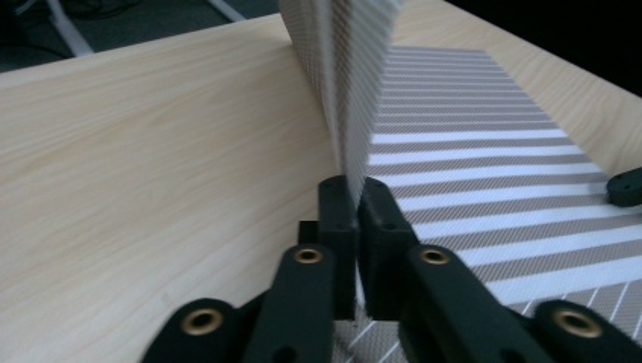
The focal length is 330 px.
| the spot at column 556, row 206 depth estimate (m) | 0.253 |
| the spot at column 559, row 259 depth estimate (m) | 0.219 |
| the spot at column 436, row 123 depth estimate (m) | 0.302 |
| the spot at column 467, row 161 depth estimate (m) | 0.274 |
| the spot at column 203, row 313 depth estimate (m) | 0.060 |
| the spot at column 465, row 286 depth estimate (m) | 0.062 |
